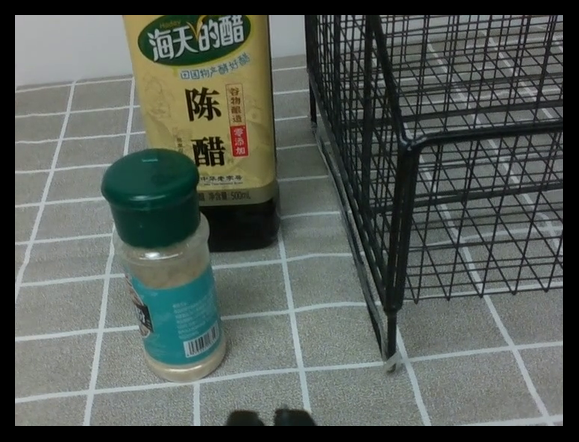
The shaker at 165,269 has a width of 3 cm.
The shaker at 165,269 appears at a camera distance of 26 cm.
